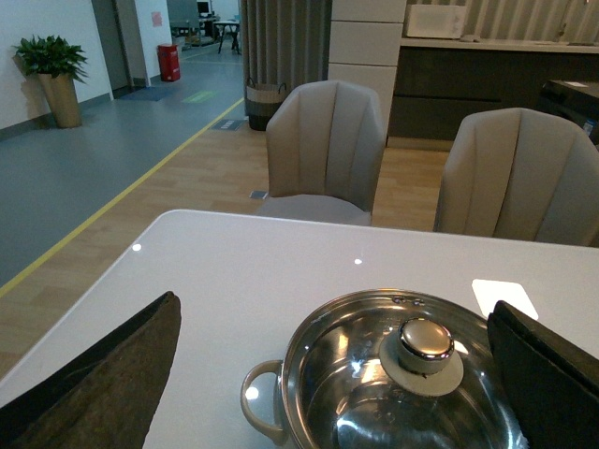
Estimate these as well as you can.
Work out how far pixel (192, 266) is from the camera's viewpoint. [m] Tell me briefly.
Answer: 0.714 m or so.
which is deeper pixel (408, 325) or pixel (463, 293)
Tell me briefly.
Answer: Looks like pixel (463, 293).
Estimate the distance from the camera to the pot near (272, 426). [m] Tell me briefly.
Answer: About 0.324 m.
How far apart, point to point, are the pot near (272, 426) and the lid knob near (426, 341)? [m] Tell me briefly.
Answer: 0.151 m
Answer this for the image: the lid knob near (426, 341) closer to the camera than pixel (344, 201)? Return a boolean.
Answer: true
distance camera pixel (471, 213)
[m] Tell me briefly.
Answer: Depth: 1.214 m.
